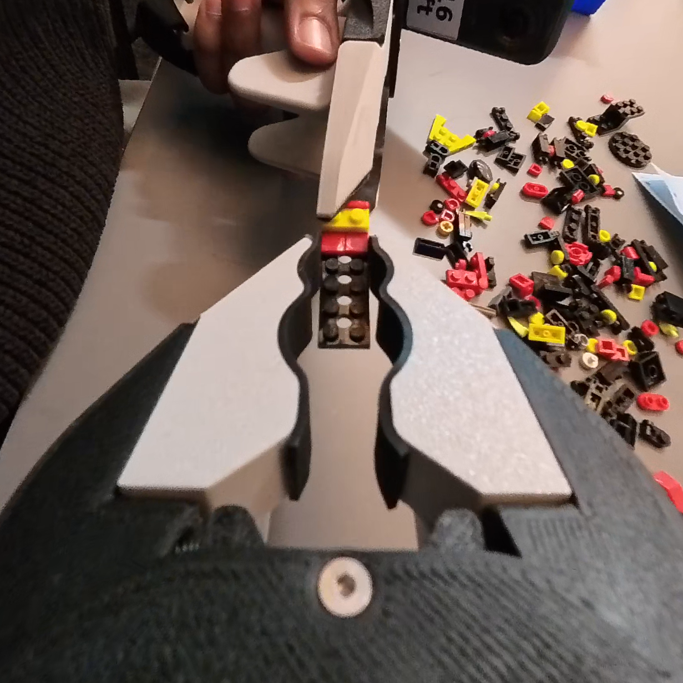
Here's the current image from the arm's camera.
For this image, determine the depth of the spot at (x=205, y=124). [cm] Format: JSON Answer: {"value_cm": 23.7}
How much distance separates the camera from the spot at (x=322, y=111)? [cm] Format: JSON Answer: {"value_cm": 15.1}
Which of these is closer to the viewer: the spot at (x=592, y=176) or the spot at (x=96, y=315)? Format: JSON Answer: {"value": "spot at (x=96, y=315)"}
Quick one: depth of the spot at (x=423, y=8)? [cm] Format: JSON Answer: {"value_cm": 21.1}
how far away is the spot at (x=552, y=175) from the camera in this shot
[cm] Format: JSON Answer: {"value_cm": 28.1}
